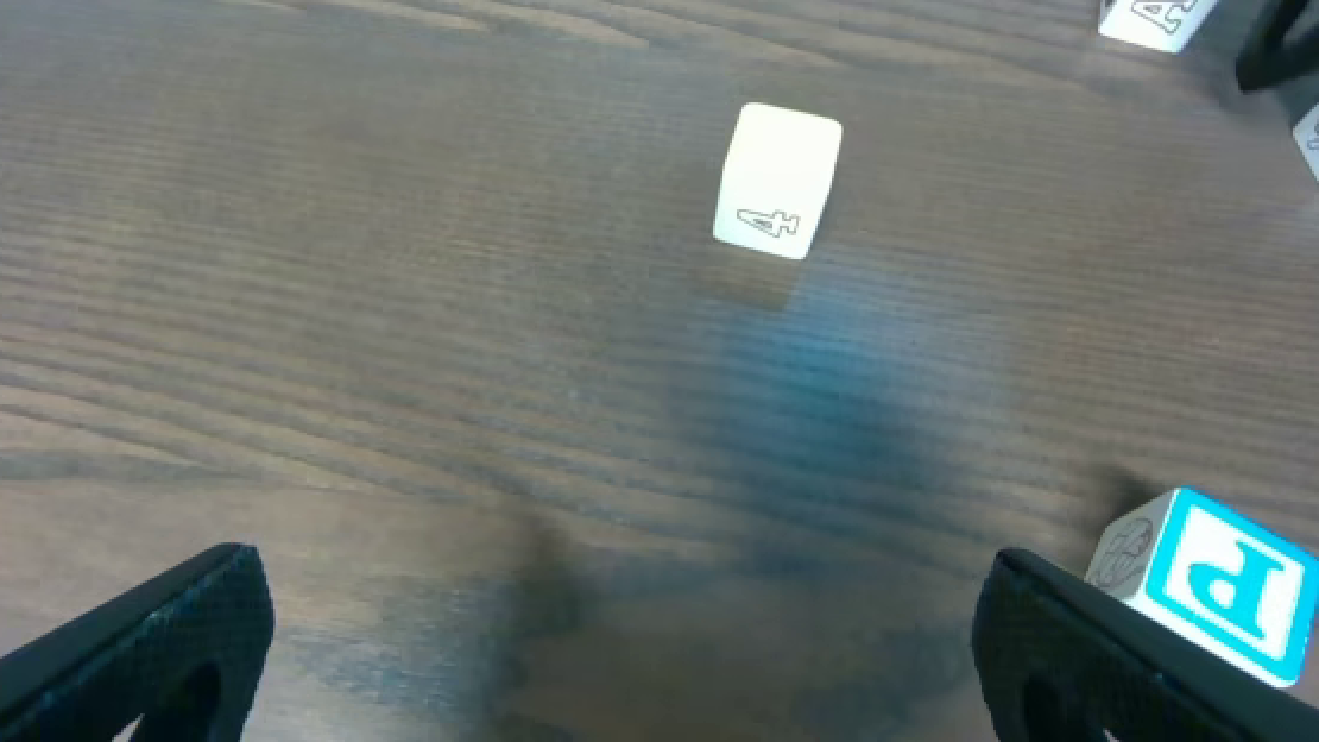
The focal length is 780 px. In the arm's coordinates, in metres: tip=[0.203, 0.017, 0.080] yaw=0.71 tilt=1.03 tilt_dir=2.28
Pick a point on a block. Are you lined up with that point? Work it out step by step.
Block: at (1189, 562)
Where the gripper would land, going straight down: (607, 689)
Error right in the picture ≈ 0.120 m
Error up in the picture ≈ 0.021 m
Picture right, in the arm's axes = (cos(yaw), sin(yaw)) = (cos(0.71), sin(0.71)) = (0.758, 0.652)
Picture up, in the arm's axes = (-sin(yaw), cos(yaw)) = (-0.652, 0.758)
Move = error right × picture right + error up × picture up = 0.120 × (0.758, 0.652) + 0.021 × (-0.652, 0.758) = (0.077, 0.094) m
New position = tip + move = (0.203, 0.017) + (0.077, 0.094) = (0.280, 0.111) m
Distance to move = √(0.077² + 0.094²) = 0.122 m
Lined up (within 0.02 m)? 0.122 ≥ 0.02, so no
